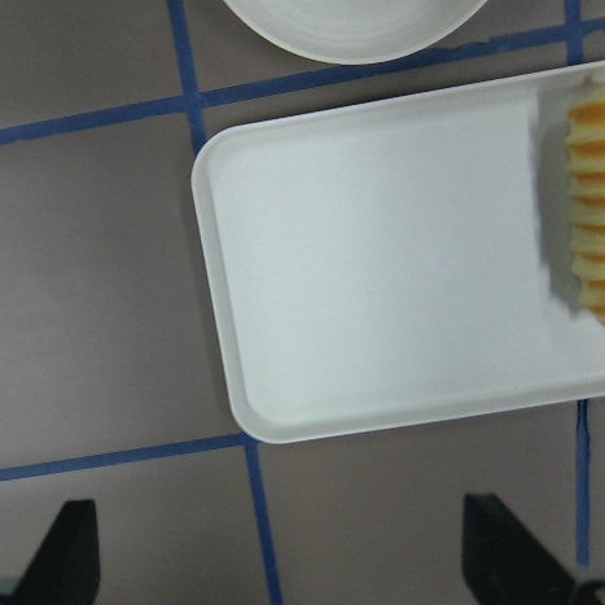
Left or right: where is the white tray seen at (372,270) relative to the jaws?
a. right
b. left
a
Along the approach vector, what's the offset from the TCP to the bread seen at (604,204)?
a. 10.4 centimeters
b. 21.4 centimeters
b
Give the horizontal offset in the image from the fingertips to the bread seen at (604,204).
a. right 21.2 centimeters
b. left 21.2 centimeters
a
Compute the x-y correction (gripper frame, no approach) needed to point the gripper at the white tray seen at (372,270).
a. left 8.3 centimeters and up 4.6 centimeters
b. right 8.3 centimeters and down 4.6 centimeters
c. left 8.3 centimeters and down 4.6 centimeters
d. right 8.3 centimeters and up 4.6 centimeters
d
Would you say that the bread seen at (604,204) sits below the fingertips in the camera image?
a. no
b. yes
a
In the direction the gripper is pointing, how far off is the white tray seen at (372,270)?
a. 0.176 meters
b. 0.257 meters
b
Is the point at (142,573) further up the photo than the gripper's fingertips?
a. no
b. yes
a
